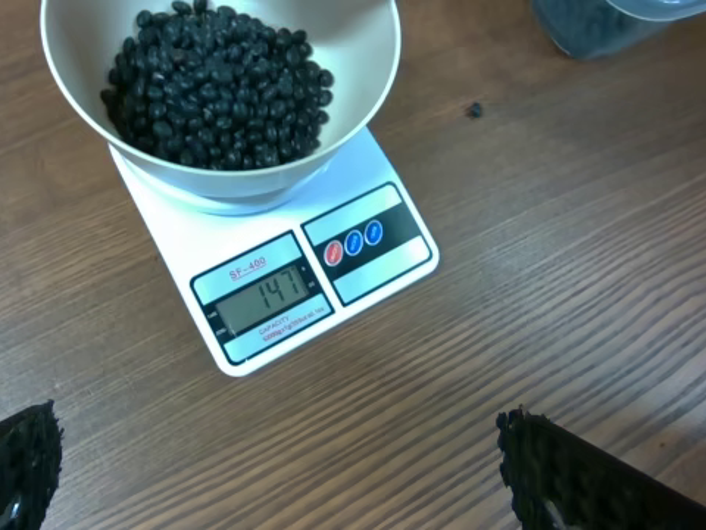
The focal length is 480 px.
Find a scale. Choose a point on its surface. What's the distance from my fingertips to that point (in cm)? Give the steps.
Where the fingertips would meet: pixel (288, 435), depth ≈ 9.5 cm
Scale: pixel (286, 259), depth ≈ 28.0 cm
Forward = object depth - fingertip depth = 28.0 - 9.5 = 18.5 cm
Right of the fingertips ≈ -0.3 cm
Down from the fingertips ≈ -3.7 cm
Straight-line distance = √(forward² + right² + down²) = √(18.5² + (-0.3)² + (-3.7)²) = 18.9 cm
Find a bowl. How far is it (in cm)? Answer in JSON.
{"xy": [352, 27], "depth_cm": 26.9}
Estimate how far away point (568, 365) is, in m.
0.31
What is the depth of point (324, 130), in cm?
27.8
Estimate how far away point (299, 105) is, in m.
0.28
